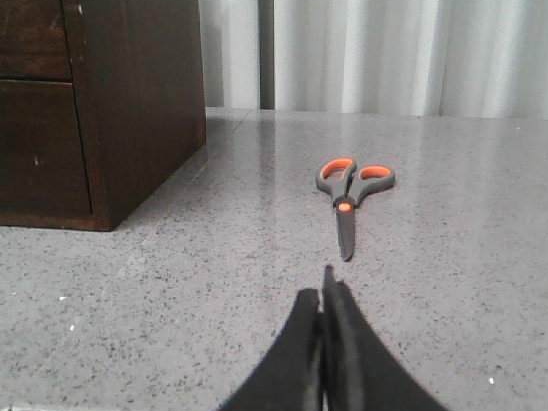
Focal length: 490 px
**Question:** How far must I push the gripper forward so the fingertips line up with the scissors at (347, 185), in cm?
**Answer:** 35.0 cm

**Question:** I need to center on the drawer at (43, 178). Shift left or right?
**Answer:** Left

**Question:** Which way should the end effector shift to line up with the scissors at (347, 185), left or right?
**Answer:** Right

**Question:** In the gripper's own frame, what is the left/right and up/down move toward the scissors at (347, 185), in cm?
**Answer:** Right 2.4 cm / down 9.3 cm

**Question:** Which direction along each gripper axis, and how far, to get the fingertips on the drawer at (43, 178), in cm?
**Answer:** Left 20.6 cm / down 5.0 cm / forward 24.6 cm

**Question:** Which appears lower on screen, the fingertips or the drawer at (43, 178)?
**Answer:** The fingertips

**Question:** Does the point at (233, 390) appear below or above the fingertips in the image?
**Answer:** Below

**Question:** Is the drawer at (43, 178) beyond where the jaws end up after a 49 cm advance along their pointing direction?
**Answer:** No

